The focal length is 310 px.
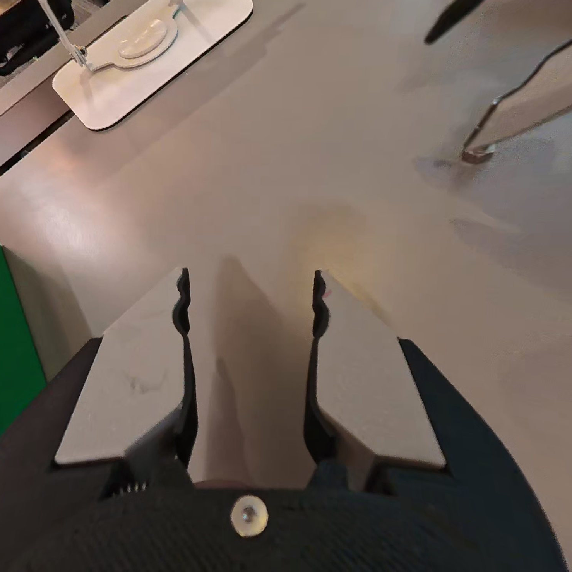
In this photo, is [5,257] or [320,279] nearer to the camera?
[320,279]

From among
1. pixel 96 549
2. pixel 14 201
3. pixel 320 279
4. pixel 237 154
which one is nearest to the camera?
pixel 96 549

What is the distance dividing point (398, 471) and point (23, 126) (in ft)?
1.635

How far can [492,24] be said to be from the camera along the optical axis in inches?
10.57

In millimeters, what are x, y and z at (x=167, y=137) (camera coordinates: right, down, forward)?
(-114, -140, 289)

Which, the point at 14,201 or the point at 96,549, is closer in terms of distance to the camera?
the point at 96,549

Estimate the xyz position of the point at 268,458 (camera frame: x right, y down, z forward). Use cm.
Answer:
(-1.0, 9.3, 16.5)

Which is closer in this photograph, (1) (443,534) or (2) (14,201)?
(1) (443,534)

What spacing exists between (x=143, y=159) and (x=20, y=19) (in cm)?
179.2

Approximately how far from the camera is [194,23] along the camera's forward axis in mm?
354

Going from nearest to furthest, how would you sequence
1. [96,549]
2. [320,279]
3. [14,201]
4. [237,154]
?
1. [96,549]
2. [320,279]
3. [237,154]
4. [14,201]

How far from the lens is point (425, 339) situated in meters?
0.178

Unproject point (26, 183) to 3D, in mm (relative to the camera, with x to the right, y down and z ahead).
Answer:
(-273, -108, 304)

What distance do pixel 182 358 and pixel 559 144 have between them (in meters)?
0.258

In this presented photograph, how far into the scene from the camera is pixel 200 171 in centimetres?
26.3

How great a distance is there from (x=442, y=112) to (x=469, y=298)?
0.144 metres

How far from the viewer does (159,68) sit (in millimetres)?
333

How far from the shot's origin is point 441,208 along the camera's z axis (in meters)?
0.210

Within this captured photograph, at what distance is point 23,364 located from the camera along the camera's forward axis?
7.50 inches

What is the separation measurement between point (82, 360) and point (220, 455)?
0.393ft

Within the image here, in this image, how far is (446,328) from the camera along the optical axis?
179 mm

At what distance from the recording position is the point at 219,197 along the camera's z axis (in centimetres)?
24.7

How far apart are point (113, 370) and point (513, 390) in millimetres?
179
